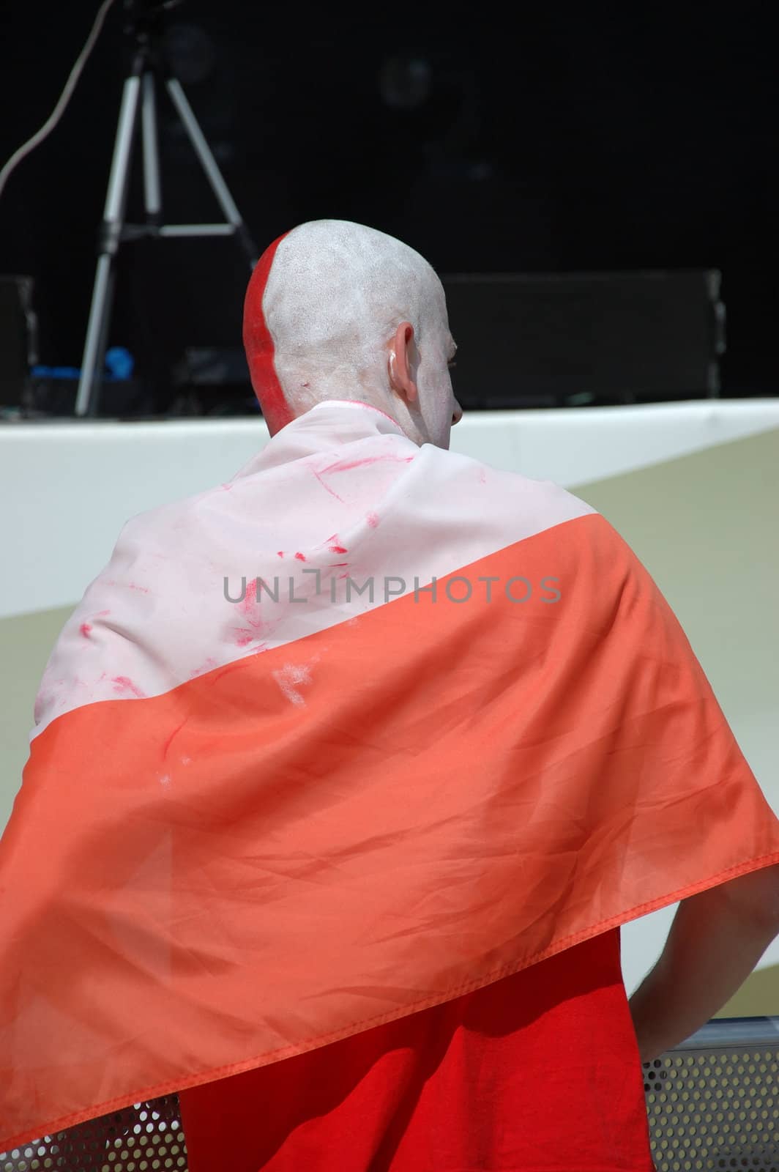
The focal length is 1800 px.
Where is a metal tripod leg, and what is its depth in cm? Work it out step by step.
Pixel: (109, 249)
Edge pixels: (83, 413), (135, 73)
Apparent size = √((135 - 83)² + (413 - 73)²) = 344 px
Real size ≈ 76.0 cm
Depth = focal length × real size / apparent size = 1800 × 76.0 / 344 = 397.7 cm
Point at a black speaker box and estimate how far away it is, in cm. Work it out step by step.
Pixel: (585, 337)
Edge pixels: (456, 339), (723, 334)
Apparent size = √((723 - 456)² + (339 - 334)²) = 267 px
Real size ≈ 57.2 cm
Depth = focal length × real size / apparent size = 1800 × 57.2 / 267 = 385.6 cm
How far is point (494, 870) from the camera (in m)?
2.081
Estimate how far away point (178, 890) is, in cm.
209.8
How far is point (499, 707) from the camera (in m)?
2.110
